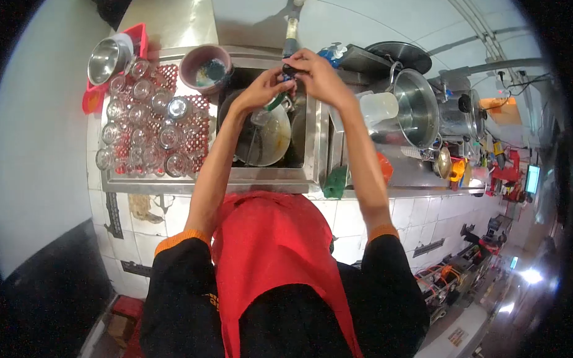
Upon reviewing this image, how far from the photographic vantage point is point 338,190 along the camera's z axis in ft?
2.411

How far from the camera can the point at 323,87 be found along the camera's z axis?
0.320 metres

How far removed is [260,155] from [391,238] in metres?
0.745

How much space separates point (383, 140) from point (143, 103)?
969mm

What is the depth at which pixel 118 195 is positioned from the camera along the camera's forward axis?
125.8 cm

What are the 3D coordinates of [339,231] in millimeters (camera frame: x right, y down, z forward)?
(540, 531, 1841)

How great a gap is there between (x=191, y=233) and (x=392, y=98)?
25.09 inches

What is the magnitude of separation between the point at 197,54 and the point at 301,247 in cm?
68.4

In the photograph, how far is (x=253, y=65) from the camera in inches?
26.16

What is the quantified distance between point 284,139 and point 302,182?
28.3 centimetres

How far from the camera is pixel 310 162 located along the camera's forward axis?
0.775m

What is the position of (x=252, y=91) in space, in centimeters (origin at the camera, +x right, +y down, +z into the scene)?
(-7.0, -18.1, 36.2)

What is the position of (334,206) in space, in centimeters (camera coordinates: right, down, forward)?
(46.2, 26.6, 178.2)

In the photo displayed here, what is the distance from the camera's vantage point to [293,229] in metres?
0.409

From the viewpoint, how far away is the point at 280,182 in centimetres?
74.3

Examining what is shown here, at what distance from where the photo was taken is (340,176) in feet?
2.385

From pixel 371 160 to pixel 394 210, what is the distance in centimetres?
209.5

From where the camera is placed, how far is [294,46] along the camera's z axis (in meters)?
0.383
